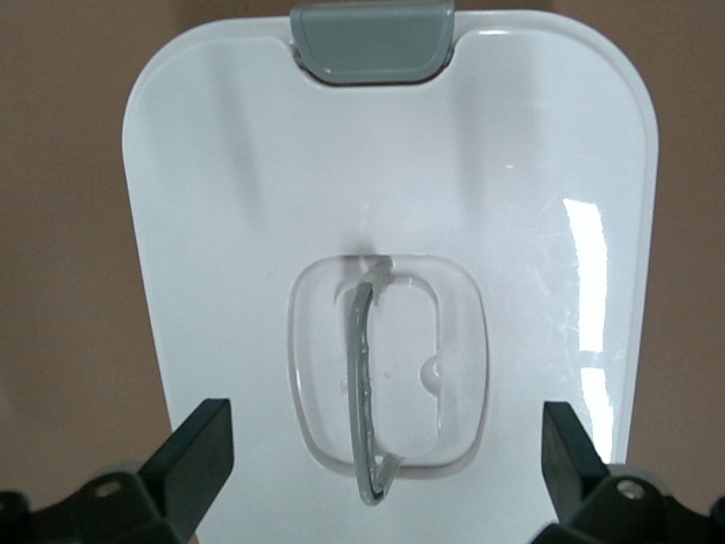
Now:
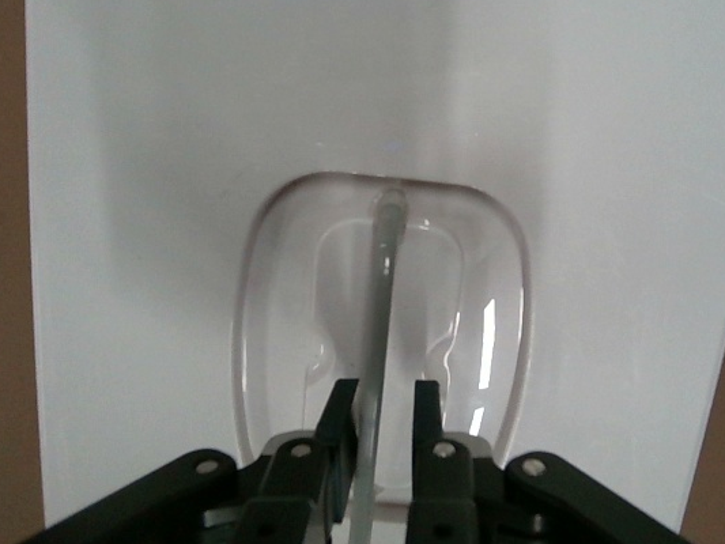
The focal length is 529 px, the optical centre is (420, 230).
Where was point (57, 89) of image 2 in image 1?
[155, 221]
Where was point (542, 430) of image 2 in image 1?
[509, 412]
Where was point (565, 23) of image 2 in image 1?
[483, 140]
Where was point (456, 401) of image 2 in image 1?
[448, 396]
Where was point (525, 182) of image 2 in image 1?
[471, 248]
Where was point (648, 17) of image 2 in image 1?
[543, 128]
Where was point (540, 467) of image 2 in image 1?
on the gripper
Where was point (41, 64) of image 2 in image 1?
[143, 207]
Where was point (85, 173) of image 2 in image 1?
[179, 271]
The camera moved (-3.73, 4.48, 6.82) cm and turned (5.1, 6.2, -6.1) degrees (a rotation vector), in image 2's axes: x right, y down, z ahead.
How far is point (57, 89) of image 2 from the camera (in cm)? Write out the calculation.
Match in image 1: (155, 221)
Lens distortion: small
Without the rotation = (155, 221) rotated by (-5.1, -6.2, 6.1) degrees = (79, 236)
Parallax in y = 236 - 89 = 147 px
Pixels from centre = 236 - 230 = 6 px
Depth = (focal length * move down - pixels from centre * move ahead) / parallax = (529 * 4.48 - 6 * 6.82) / 147 = (2369.92 - 40.92) / 147 = 2329 / 147 = 15.8 cm
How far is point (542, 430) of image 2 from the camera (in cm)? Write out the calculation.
Match in image 1: (509, 412)
Lens distortion: small
Without the rotation = (509, 412) rotated by (-5.1, -6.2, 6.1) degrees = (430, 470)
Parallax in x = 430 - 542 = -112 px
Pixels from centre = 430 - 420 = 10 px
Depth = (focal length * move right - pixels from centre * move ahead) / parallax = (529 * (-3.73) - 10 * 6.82) / (-112) = (-1973.17 - 68.2) / (-112) = -2041.37 / (-112) = 18.2 cm
